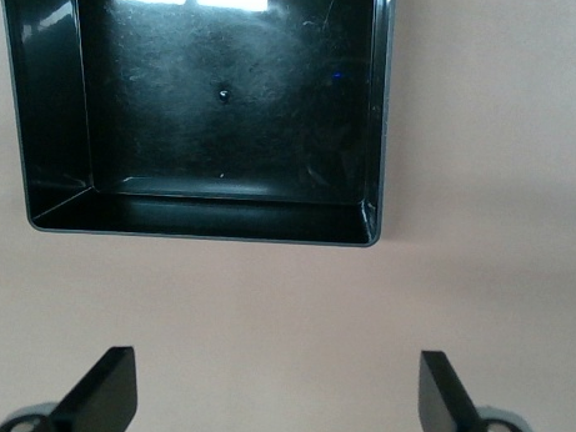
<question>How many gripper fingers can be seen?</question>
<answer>Two</answer>
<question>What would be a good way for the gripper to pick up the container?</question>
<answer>Pinch one of its side walls at the rim</answer>
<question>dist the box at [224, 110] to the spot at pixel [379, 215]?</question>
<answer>7.9 inches</answer>
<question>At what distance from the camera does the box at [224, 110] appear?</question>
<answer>19.7 inches</answer>
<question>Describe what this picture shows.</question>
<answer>A shiny black rectangular bin, partly out of frame and with no objects in it, sits on a plain pinkish-beige surface, with two dark gripper fingers at the bottom of the view.</answer>
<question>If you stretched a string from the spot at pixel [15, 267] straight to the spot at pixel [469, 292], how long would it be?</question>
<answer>20.6 inches</answer>
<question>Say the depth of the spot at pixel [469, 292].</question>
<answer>20.7 inches</answer>
